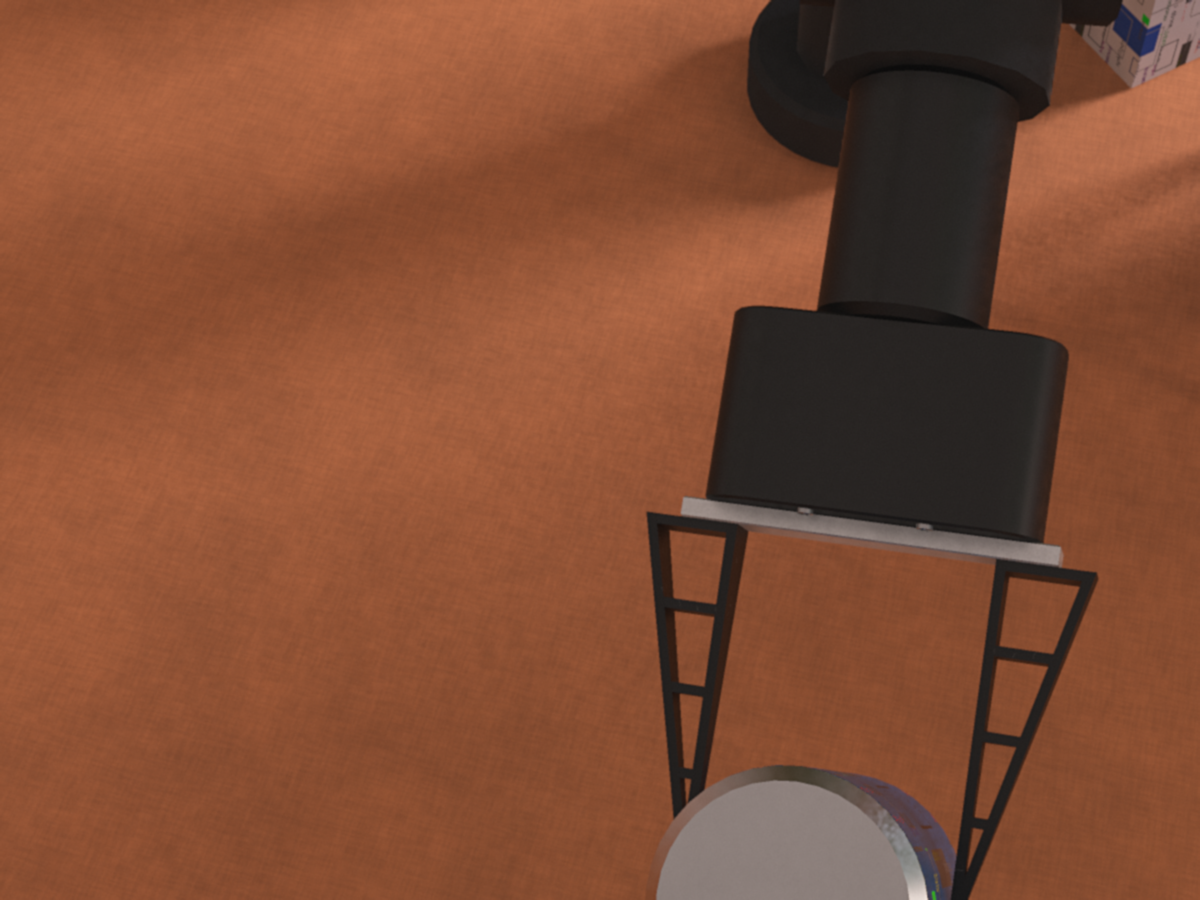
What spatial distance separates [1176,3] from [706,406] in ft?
1.043

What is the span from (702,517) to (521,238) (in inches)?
17.42

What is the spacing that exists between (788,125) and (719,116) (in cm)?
4.7

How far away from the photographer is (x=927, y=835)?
570 mm

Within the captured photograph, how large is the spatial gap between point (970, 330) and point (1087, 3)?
0.357ft

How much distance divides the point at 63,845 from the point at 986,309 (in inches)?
18.25

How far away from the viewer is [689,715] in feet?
2.846

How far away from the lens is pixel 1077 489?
36.45 inches

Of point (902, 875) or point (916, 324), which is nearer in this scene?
point (902, 875)

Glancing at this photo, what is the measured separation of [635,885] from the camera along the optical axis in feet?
2.711

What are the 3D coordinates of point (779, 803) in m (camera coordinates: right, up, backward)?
(0.046, -0.091, -0.529)

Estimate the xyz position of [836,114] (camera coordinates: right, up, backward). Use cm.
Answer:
(11.6, 16.5, -100.8)

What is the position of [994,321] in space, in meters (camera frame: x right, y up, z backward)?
(0.188, 0.061, -0.979)

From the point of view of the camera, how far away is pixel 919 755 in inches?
33.66

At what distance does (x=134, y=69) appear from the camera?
3.555ft

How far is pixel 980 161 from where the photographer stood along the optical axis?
583 millimetres

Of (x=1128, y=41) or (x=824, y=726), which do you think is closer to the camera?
(x=824, y=726)

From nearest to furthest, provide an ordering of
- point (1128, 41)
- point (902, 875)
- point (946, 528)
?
point (902, 875) → point (946, 528) → point (1128, 41)

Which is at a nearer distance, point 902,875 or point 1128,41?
point 902,875

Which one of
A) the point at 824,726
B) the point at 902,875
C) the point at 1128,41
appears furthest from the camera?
the point at 1128,41

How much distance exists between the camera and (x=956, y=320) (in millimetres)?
578

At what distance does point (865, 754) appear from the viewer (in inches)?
33.70

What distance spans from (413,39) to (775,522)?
57.6 centimetres
